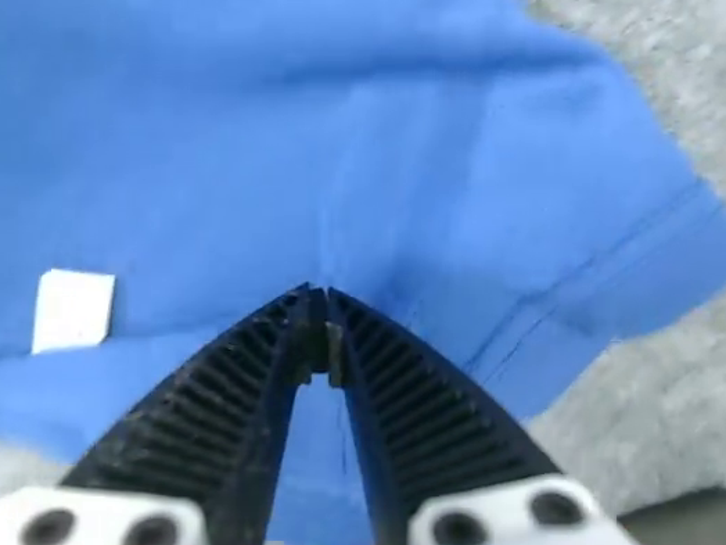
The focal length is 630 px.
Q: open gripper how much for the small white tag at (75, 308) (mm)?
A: 20 mm.
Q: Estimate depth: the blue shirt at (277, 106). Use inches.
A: 5 in.
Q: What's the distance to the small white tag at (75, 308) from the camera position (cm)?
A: 16 cm.
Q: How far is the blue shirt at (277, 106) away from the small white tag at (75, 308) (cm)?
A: 7 cm.
